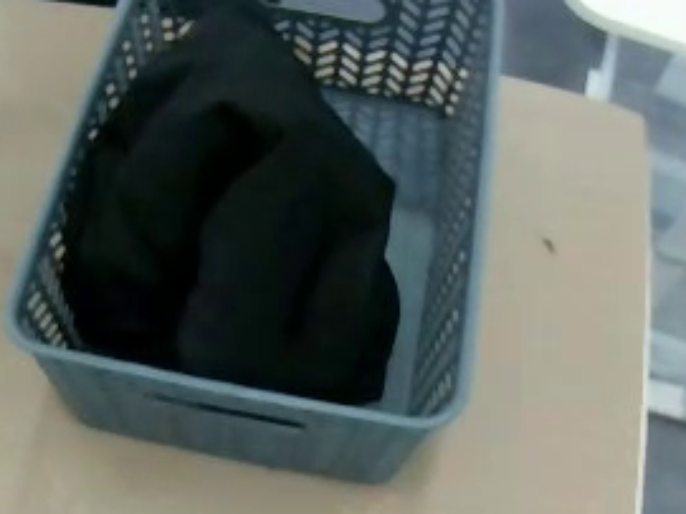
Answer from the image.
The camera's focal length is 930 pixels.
**Confirm or deny: the bundled black garment at pixel x=229, y=211 is wider than 10cm. Return a boolean.**
True

**Give me the depth of the bundled black garment at pixel x=229, y=211. Answer in centimetres. Answer in a sentence.**
The camera is separated from the bundled black garment at pixel x=229, y=211 by 41.9cm.

**From where this photo was taken, how far away is the grey basket at pixel x=398, y=36, in centimetres? Answer in a sentence.**
The camera sees the grey basket at pixel x=398, y=36 at a depth of 57.2cm.

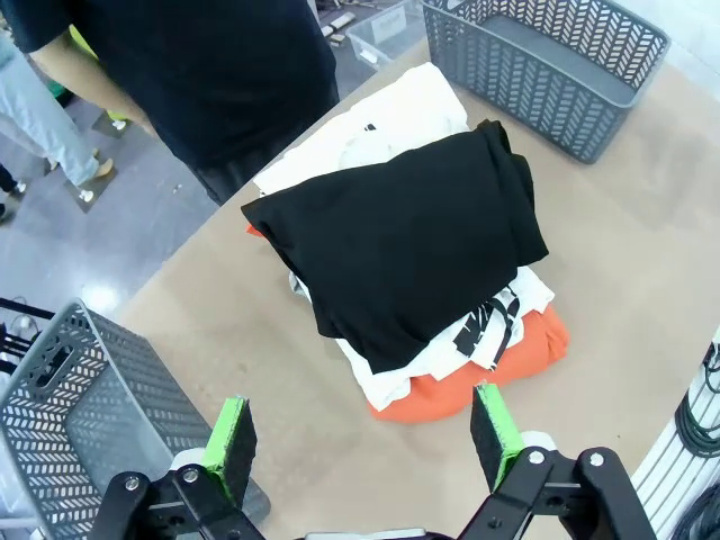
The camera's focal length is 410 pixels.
**Confirm or deny: the black cloth at pixel x=398, y=244 is wider than 9cm. Return a boolean.**
True

**Give me the depth of the black garment at pixel x=223, y=180. Answer in centimetres. Answer in a sentence.**
The camera is separated from the black garment at pixel x=223, y=180 by 74.8cm.

**From where this photo was taken, how far away is the grey basket at pixel x=548, y=72, in centimetres? Answer in a sentence.**
The camera sees the grey basket at pixel x=548, y=72 at a depth of 38.2cm.

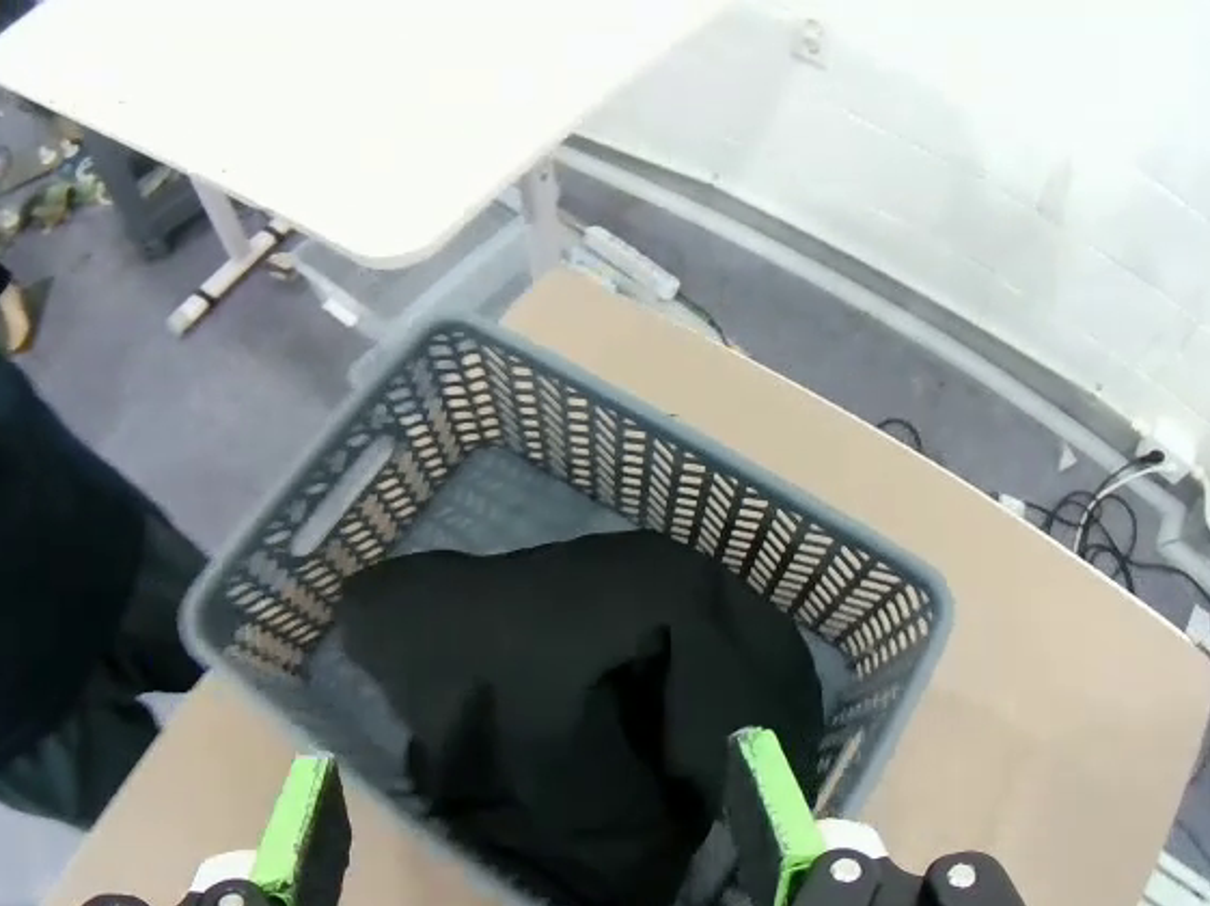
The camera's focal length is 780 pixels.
**Give me the depth of the black cloth at pixel x=572, y=680. Answer in centimetres. Answer in a sentence.**
The camera is separated from the black cloth at pixel x=572, y=680 by 26.3cm.

**From where this photo was taken, how far away is the grey basket at pixel x=477, y=443, in centimetres? Answer in a sentence.**
The camera sees the grey basket at pixel x=477, y=443 at a depth of 50.3cm.

